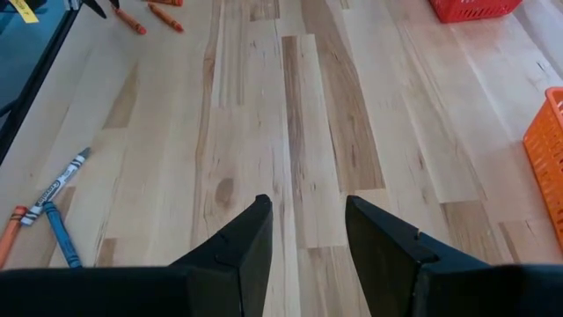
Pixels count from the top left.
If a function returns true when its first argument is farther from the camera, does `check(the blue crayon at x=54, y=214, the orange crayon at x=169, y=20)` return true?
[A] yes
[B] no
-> [B]
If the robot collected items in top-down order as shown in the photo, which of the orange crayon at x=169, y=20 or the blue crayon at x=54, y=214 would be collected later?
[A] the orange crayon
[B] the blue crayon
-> [B]
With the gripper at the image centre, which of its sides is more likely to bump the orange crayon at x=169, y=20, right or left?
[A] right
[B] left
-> [B]
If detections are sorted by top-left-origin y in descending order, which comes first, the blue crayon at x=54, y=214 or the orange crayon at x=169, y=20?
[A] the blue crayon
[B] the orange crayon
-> [A]
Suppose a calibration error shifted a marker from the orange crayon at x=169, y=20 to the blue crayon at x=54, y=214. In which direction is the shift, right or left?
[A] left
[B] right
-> [A]
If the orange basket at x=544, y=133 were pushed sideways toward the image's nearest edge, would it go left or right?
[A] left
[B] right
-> [B]
